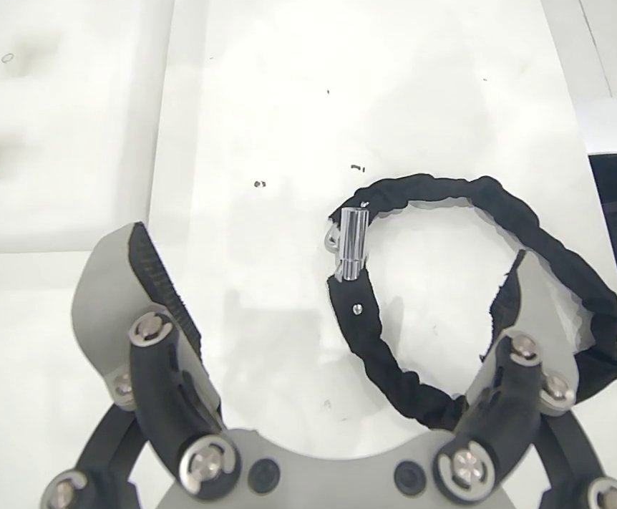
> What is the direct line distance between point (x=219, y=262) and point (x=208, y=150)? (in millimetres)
Roughly 95 mm in a straight line.
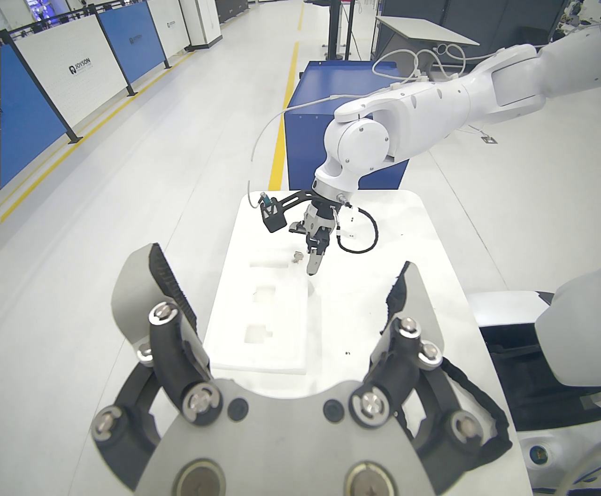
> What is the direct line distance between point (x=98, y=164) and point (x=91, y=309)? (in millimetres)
Roughly 1740 mm in a straight line.
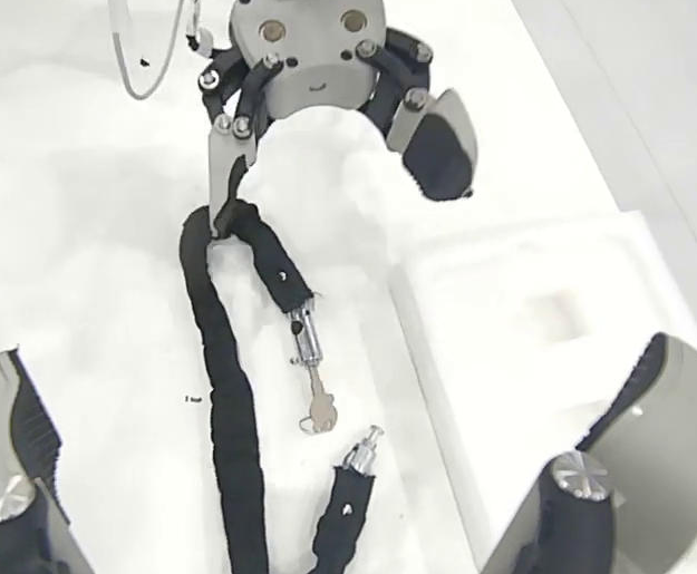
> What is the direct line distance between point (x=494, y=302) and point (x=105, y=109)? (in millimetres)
Roughly 374 mm in a straight line.
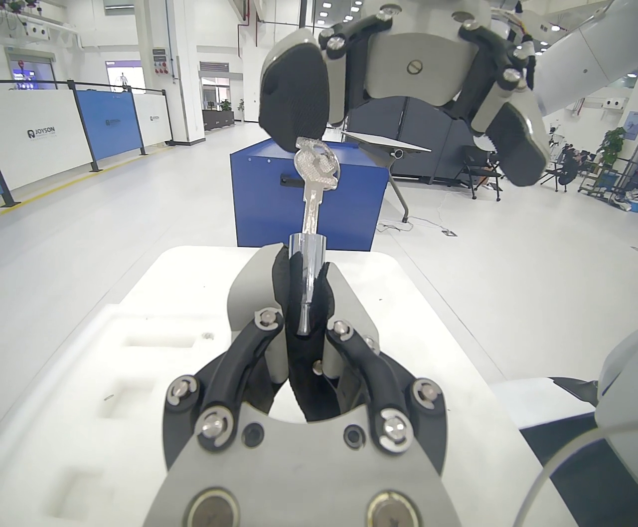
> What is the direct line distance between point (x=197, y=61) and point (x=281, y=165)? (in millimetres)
Roughly 6040 mm in a straight line.
